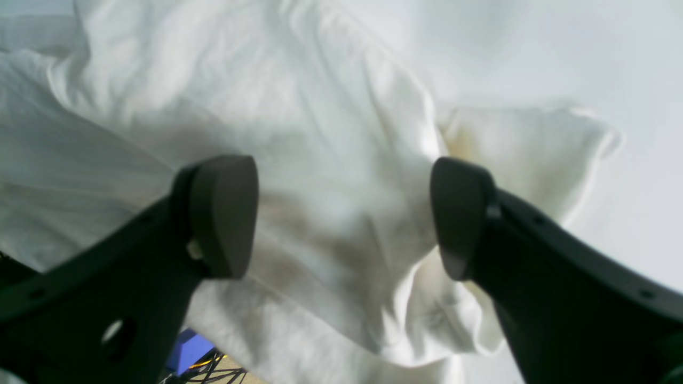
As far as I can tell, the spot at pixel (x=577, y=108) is 19.1 centimetres from the camera.
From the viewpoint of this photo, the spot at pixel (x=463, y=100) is 19.3 centimetres away.
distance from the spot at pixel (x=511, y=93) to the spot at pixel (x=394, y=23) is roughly 8.9 centimetres
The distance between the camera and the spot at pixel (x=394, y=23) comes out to 18.9 centimetres.
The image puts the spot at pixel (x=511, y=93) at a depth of 19.1 centimetres.
